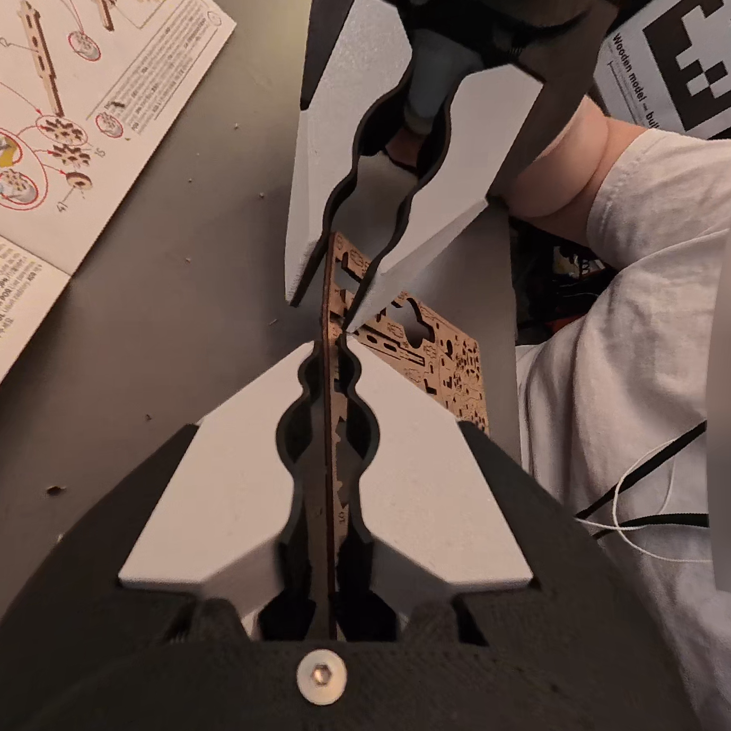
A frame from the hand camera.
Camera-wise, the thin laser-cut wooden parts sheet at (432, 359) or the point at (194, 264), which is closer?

point at (194, 264)

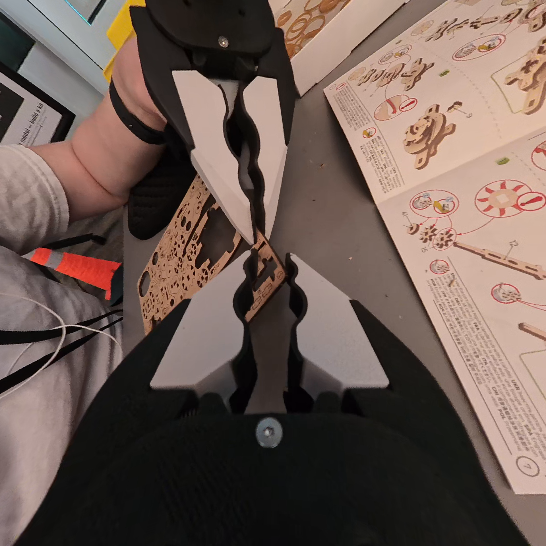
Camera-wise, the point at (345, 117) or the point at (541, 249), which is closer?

point at (541, 249)

